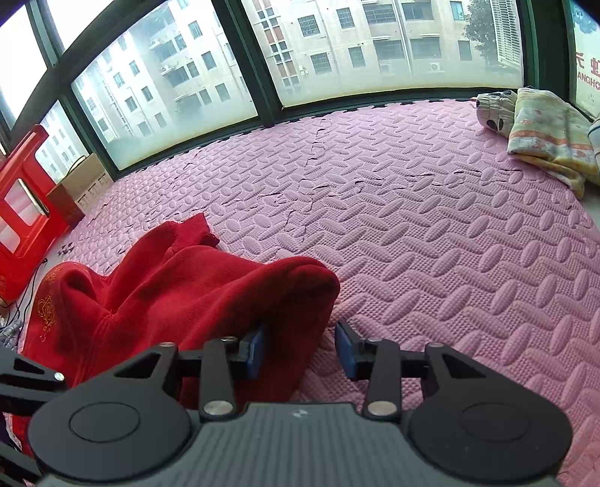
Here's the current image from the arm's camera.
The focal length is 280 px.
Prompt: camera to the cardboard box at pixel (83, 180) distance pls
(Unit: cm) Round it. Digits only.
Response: 61

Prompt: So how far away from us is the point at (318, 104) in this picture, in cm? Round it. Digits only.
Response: 51

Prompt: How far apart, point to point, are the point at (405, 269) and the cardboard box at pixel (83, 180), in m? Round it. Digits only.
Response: 0.86

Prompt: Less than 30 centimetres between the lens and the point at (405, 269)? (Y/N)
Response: Y

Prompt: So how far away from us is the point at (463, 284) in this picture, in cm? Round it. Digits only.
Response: 17

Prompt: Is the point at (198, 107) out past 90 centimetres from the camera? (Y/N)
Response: N

